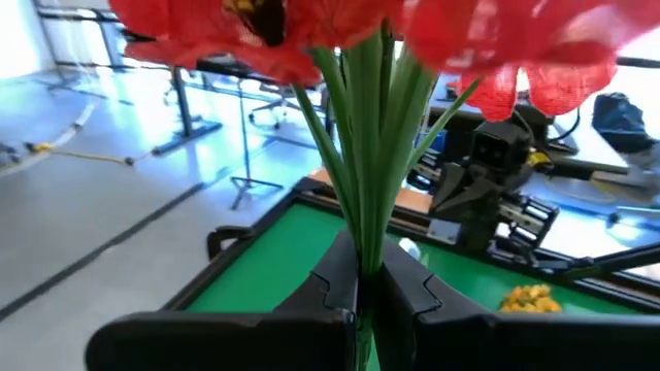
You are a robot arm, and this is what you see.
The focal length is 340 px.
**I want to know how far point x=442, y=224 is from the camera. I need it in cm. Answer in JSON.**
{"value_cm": 64.2}

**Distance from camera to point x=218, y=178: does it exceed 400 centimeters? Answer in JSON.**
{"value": false}

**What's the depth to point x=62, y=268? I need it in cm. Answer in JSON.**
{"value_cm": 169.8}

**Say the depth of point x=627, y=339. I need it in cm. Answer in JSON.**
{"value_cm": 3.4}

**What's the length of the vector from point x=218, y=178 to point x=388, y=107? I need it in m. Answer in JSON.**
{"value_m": 2.631}

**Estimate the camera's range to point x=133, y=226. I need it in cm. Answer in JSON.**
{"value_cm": 201.8}

